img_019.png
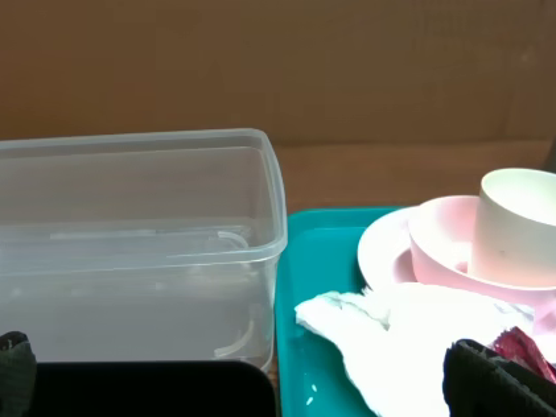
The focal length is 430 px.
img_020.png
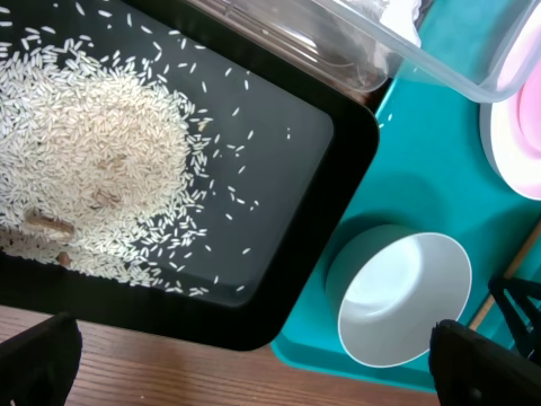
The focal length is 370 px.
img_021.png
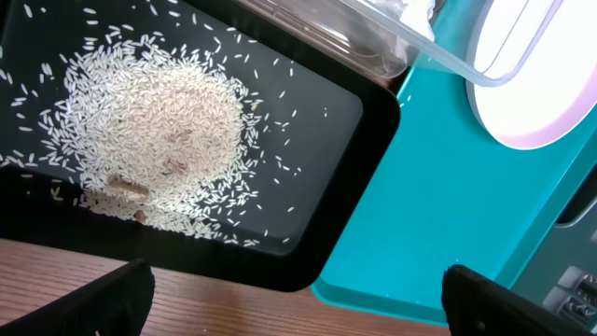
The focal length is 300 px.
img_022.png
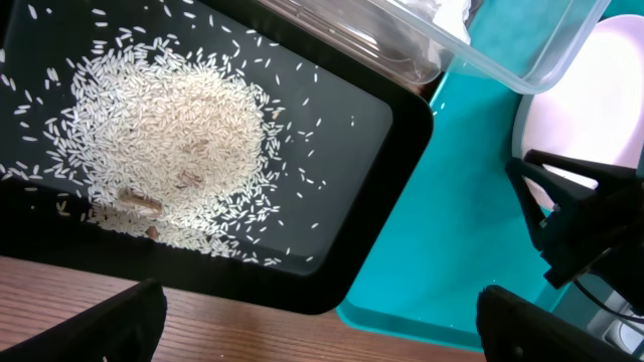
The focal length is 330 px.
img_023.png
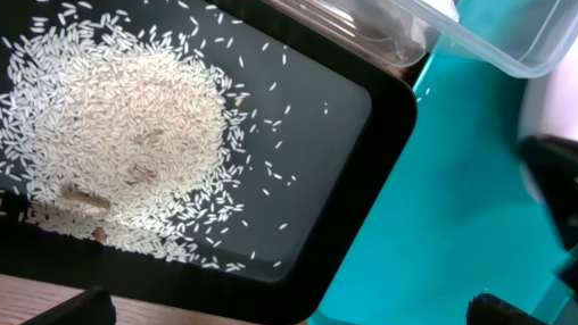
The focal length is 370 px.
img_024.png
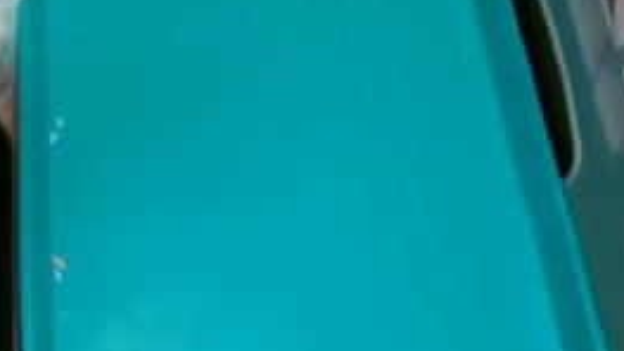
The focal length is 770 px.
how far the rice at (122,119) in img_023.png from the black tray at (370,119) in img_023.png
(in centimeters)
16.6cm

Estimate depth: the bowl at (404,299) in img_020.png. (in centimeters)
34.2cm

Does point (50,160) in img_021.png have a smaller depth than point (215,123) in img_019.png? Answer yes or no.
Yes

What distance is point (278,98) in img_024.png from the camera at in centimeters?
45.2cm

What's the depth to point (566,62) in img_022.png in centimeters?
17.0cm

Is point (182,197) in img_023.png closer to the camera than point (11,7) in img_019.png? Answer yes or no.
Yes

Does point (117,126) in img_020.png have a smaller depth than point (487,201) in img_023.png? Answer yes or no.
Yes

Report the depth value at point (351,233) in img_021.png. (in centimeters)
31.3cm

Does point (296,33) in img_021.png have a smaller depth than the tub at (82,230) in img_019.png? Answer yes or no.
Yes

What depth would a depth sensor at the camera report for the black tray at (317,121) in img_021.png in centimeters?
26.0cm

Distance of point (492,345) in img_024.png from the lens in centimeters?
44.0cm

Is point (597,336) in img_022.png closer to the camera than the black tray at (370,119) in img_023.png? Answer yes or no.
No

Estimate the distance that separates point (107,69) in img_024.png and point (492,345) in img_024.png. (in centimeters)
25.7cm

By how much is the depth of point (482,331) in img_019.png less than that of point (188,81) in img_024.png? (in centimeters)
14.7cm

